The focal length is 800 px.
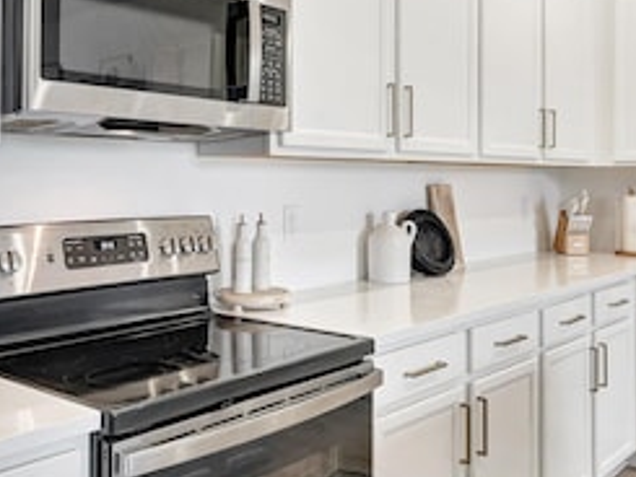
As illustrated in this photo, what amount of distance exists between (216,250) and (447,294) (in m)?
0.83

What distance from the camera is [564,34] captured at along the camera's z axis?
140 inches

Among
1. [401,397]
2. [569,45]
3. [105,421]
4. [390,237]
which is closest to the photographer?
[105,421]

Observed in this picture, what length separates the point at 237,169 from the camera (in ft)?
7.90

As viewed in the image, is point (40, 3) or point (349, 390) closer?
point (40, 3)

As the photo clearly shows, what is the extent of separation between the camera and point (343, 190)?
282 centimetres

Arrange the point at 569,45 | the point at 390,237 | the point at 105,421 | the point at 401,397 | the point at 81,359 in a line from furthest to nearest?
the point at 569,45 > the point at 390,237 > the point at 401,397 > the point at 81,359 > the point at 105,421

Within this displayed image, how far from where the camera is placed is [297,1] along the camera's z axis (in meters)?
2.16

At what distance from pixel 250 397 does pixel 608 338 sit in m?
2.11

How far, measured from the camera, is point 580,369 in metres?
3.03

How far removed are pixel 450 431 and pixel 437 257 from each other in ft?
3.25

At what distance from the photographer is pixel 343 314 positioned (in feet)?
7.36

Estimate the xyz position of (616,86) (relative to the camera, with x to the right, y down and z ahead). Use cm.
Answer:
(143, -74, 381)

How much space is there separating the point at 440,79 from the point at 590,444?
153 cm

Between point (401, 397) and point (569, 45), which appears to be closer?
point (401, 397)

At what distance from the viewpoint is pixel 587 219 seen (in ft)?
12.8

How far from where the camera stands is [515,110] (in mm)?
3193

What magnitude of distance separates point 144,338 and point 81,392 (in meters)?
0.48

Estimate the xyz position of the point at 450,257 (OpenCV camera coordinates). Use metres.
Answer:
(0.52, 0.07, 3.17)

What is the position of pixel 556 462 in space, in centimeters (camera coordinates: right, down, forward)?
(84, 78, 287)

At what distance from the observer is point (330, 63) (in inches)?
90.0

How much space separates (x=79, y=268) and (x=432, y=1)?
1524 millimetres

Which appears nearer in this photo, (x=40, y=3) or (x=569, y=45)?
(x=40, y=3)
